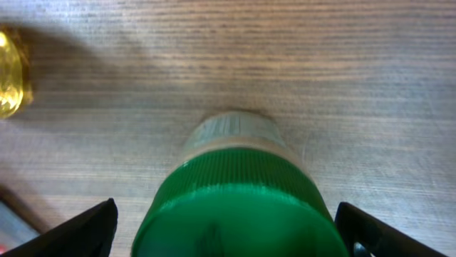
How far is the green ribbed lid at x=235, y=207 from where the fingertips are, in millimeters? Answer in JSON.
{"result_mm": 38}
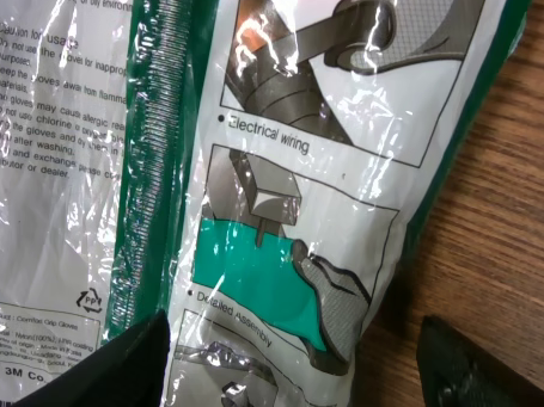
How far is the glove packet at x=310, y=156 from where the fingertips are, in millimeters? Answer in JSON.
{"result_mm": 45}
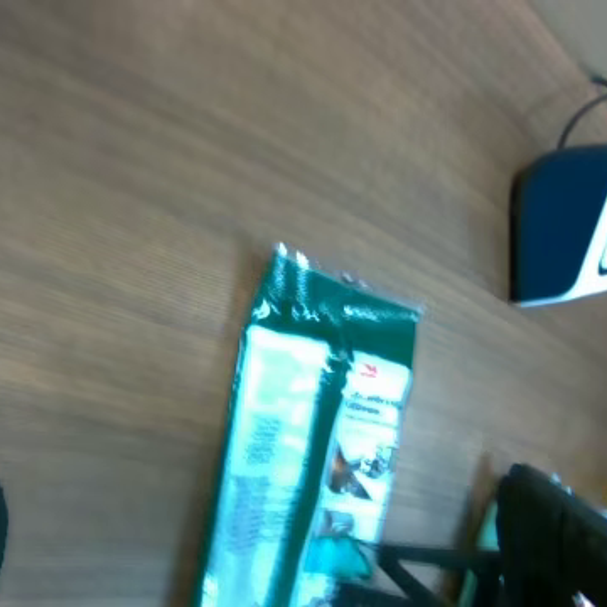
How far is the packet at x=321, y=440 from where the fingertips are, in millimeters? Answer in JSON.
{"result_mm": 222}
